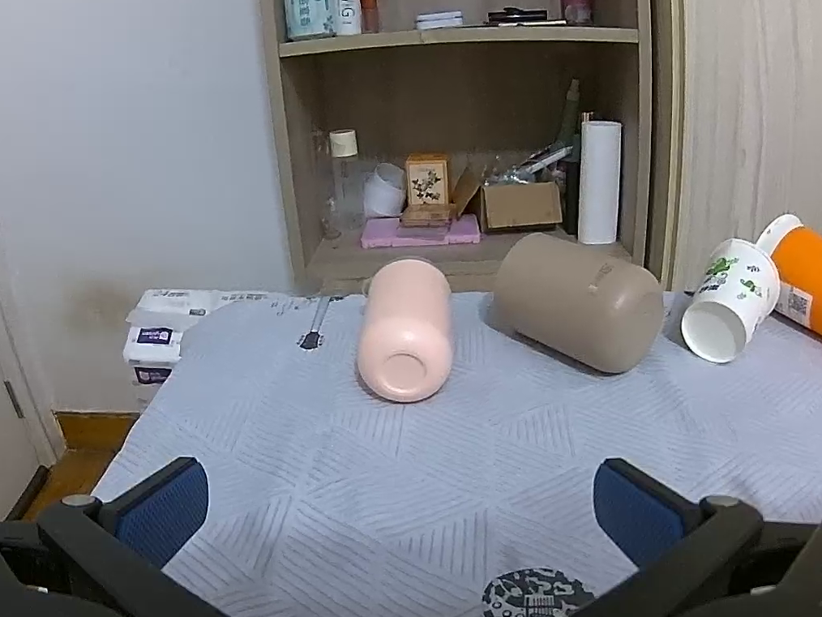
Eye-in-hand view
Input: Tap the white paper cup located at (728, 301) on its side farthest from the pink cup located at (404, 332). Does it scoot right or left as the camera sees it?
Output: left
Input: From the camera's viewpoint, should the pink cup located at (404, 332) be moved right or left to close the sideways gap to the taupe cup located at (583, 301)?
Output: right
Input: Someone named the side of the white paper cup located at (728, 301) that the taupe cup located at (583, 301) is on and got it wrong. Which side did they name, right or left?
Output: right
